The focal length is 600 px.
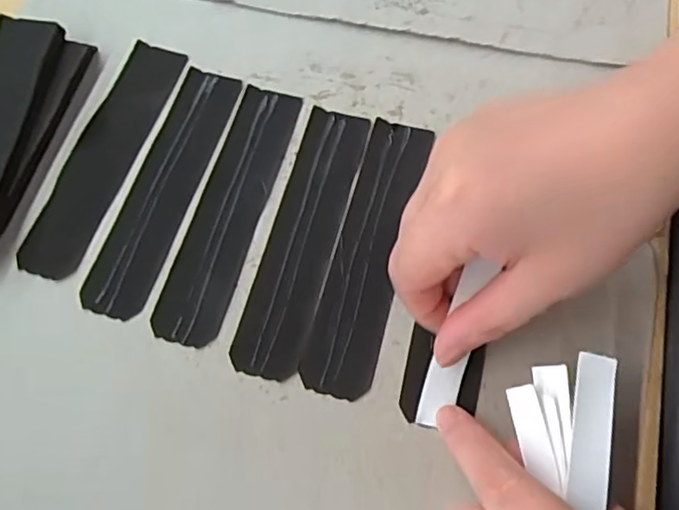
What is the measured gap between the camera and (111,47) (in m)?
0.333

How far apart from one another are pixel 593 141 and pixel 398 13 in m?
0.181

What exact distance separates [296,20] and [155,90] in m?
0.088

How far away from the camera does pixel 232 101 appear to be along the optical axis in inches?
12.48

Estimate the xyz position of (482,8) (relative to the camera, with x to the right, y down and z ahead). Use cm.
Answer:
(8.0, -13.7, 33.2)

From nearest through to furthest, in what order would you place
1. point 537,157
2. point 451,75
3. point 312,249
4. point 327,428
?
point 537,157 → point 327,428 → point 312,249 → point 451,75

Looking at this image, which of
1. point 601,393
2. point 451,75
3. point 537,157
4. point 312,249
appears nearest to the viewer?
point 537,157

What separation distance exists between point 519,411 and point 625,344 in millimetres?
66

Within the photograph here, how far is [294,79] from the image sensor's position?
32.3 centimetres

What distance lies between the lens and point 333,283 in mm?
274

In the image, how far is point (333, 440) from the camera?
0.820 feet

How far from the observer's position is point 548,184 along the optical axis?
0.621 feet

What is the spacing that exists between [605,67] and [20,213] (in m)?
0.307

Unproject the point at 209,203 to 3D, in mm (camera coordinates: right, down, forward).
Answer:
(-64, -25, 293)

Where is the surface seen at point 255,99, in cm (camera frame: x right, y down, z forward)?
(-4.5, -8.2, 31.7)

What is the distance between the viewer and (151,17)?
0.339 metres

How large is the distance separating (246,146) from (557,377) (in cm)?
18.4

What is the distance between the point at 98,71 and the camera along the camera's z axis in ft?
1.077

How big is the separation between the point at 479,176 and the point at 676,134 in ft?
0.208

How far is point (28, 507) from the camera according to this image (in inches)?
11.20

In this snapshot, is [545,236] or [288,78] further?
[288,78]

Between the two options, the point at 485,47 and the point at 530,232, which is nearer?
the point at 530,232

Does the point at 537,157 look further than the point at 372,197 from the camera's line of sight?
No
